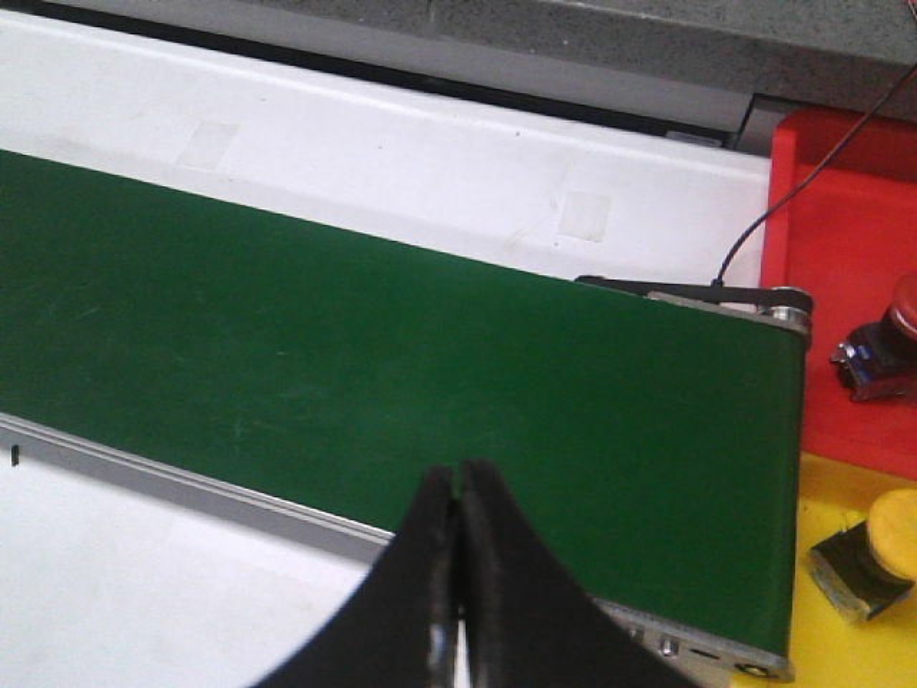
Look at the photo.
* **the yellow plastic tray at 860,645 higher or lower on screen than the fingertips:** lower
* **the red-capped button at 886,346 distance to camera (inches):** 14
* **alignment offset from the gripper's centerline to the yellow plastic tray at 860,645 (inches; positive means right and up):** (7, -7)
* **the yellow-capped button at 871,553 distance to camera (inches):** 11
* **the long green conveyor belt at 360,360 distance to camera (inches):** 13
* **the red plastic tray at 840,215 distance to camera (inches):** 18
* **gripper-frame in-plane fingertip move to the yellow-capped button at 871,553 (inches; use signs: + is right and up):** (7, -5)
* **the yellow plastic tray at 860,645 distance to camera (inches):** 13
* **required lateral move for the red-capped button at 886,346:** right
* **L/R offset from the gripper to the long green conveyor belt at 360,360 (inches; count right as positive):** -2
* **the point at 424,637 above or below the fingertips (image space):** below
